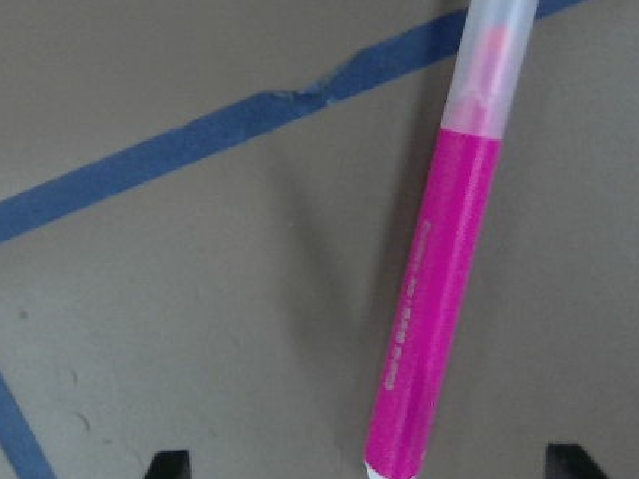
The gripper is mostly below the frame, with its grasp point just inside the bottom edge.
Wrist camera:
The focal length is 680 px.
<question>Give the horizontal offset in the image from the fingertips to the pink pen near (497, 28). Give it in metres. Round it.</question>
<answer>0.03 metres right</answer>
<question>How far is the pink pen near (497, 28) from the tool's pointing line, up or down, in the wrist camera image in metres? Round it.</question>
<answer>0.11 metres up</answer>
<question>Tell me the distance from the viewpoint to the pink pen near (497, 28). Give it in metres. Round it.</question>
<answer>0.16 metres</answer>
